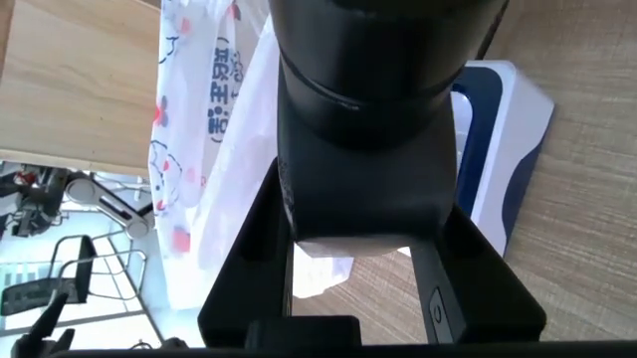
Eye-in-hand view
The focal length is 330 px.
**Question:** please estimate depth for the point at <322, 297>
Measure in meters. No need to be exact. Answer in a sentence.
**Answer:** From the lens, the point at <322, 297> is about 0.28 meters away.

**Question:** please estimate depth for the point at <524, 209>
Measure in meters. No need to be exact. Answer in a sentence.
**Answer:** From the lens, the point at <524, 209> is about 0.18 meters away.

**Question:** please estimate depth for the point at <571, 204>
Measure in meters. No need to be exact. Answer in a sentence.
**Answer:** From the lens, the point at <571, 204> is about 0.17 meters away.

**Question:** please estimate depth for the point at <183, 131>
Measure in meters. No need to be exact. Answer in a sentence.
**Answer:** From the lens, the point at <183, 131> is about 0.32 meters away.

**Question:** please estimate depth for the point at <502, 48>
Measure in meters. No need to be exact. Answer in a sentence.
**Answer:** From the lens, the point at <502, 48> is about 0.20 meters away.

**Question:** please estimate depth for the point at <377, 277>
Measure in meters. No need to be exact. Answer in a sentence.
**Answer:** From the lens, the point at <377, 277> is about 0.25 meters away.

